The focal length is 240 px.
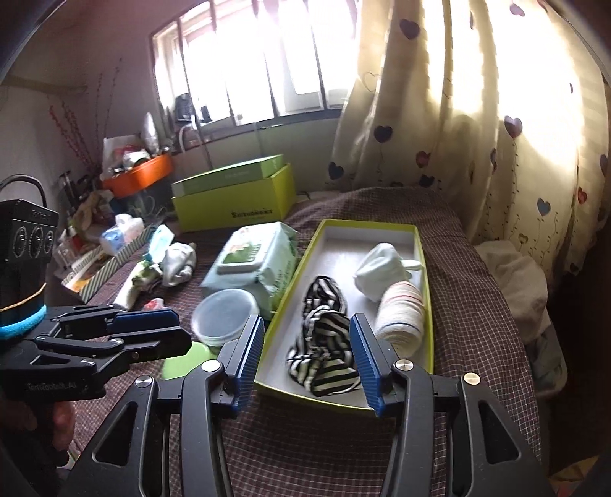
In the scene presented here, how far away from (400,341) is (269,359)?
0.12 meters

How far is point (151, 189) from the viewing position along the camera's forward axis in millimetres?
668

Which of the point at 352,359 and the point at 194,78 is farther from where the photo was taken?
the point at 194,78

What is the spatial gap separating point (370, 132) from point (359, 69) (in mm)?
174

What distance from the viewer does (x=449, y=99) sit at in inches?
14.29

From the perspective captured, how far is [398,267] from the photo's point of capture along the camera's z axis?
250 millimetres

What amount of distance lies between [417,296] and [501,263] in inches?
17.02

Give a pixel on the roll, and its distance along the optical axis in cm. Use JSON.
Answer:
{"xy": [401, 312], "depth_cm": 19.2}

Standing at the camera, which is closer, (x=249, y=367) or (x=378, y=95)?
(x=249, y=367)

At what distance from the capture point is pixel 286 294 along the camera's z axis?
0.26 m

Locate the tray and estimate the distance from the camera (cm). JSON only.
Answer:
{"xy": [343, 244], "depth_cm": 37.3}

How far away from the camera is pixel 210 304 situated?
0.761ft

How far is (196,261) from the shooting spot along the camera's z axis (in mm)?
416

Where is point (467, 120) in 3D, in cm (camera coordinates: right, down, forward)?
(40.5, -34.8, 40.4)

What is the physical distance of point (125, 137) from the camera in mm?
575

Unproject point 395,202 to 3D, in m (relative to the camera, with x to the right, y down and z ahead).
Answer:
(0.178, -0.112, 0.428)

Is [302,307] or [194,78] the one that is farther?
[194,78]

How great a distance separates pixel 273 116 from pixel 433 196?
47.0cm

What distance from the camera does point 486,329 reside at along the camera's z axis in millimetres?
201
